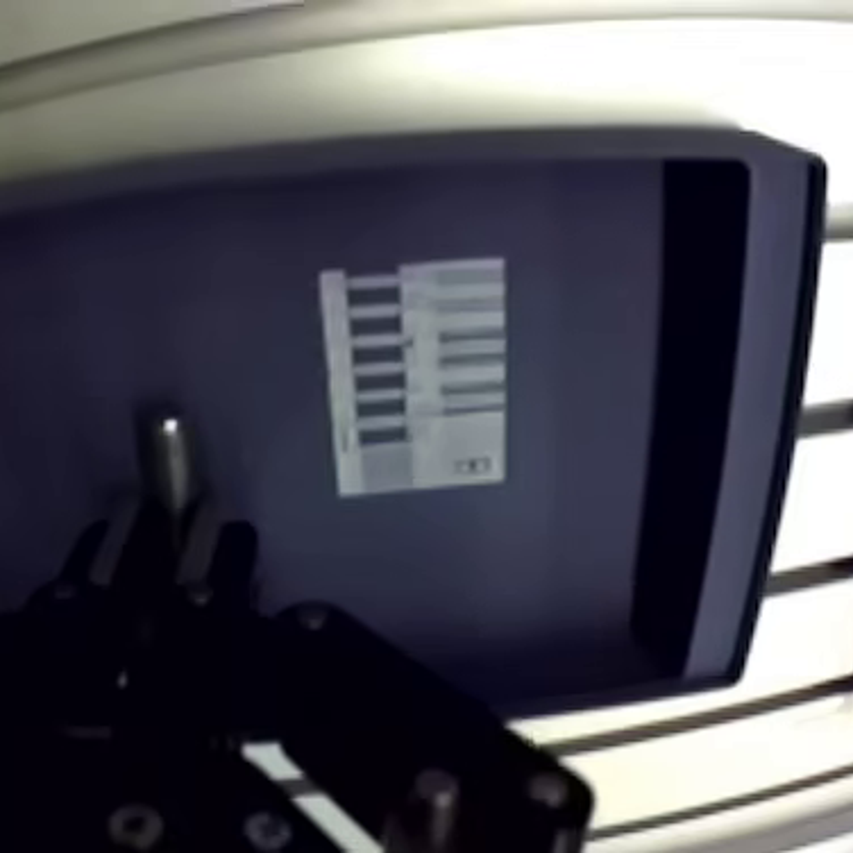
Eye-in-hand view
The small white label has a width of 4 cm.
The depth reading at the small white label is 17 cm.
